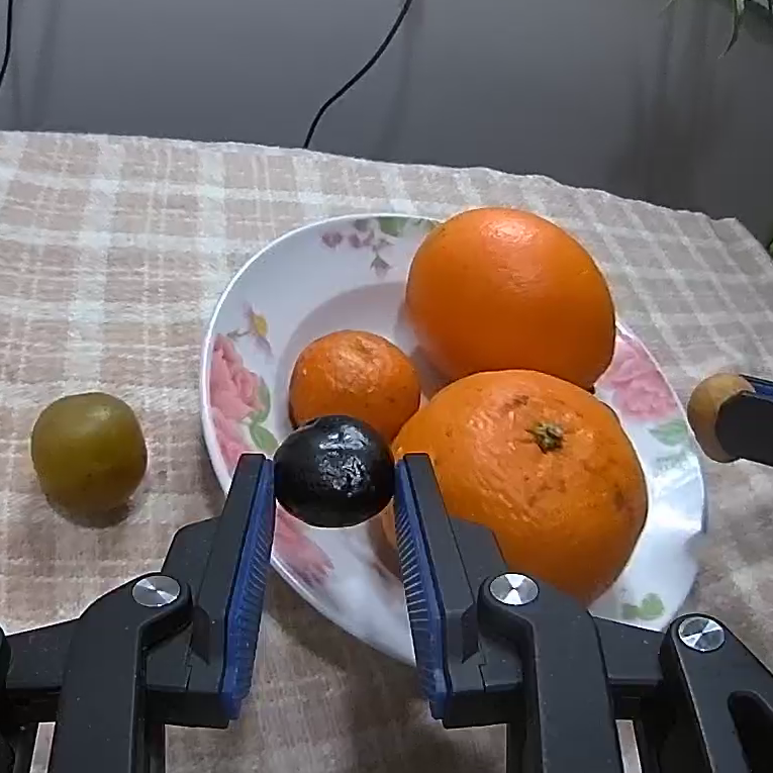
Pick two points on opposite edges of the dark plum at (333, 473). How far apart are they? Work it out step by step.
Actual size ≈ 2.3 cm
Endpoints: (330, 415), (337, 527)
Apparent size = √((337 - 330)² + (527 - 415)²) = 112 px
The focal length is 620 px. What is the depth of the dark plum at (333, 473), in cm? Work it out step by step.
Distance from the camera = focal length × actual size / apparent size = 620 × 2.3 / 112 = 12.7 cm
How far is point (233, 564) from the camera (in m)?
0.09
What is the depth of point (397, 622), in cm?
13.5
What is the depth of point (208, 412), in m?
0.16
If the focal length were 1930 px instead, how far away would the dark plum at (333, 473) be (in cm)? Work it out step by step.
Distance from the camera = focal length × actual size / apparent size = 1930 × 2.3 / 112 = 39.6 cm
